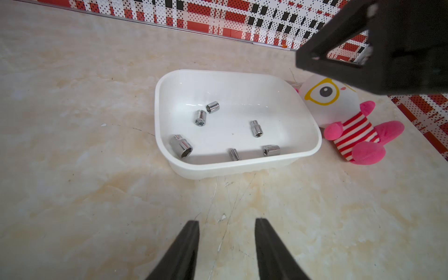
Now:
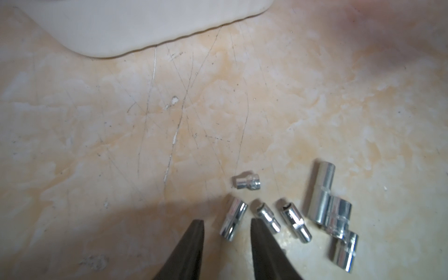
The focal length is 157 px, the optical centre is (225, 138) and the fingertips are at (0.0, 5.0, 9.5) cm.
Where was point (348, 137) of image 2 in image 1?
[336, 277]
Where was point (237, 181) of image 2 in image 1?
out of view
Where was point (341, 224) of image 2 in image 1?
out of view
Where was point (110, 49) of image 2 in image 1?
[195, 177]
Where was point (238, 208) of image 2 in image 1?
out of view
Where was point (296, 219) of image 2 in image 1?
out of view
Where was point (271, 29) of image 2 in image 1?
[289, 176]
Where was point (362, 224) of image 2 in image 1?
out of view
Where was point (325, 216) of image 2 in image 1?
out of view
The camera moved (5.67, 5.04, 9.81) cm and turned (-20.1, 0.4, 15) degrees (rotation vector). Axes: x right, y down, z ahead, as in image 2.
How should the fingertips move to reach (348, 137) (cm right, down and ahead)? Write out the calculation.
Match in image 1: (336, 277)
Lens distortion: small, but non-square pixels can throw off triangulation
Estimated depth ≈ 15.3 cm
Right of the camera = (x − centre x) × depth ÷ focal length = (348 − 225) × 15.3 ÷ 157 = 12.0 cm
Down from the camera = (y − centre y) × depth ÷ focal length = (137 − 138) × 15.3 ÷ 157 = -0.1 cm
From the fingertips = (right, down, depth) − fingertips = (12.0, -0.1, 15.3) − (0.0, 5.0, 9.5) = (12.0, -5.1, 5.8) cm
Between the fingers? no
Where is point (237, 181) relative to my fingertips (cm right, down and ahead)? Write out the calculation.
Match in image 1: out of view, so can't triangulate
Estimated depth ≈ 12.2 cm
Right of the camera = (x − centre x) × depth ÷ focal length = (237 − 225) × 12.2 ÷ 157 = 0.9 cm
Down from the camera = (y − centre y) × depth ÷ focal length = (181 − 138) × 12.2 ÷ 157 = 3.3 cm
From the fingertips = (right, down, depth) − fingertips = (0.9, 3.3, 12.2) − (0.0, 5.0, 9.5) = (0.9, -1.7, 2.7) cm
Between the fingers? no
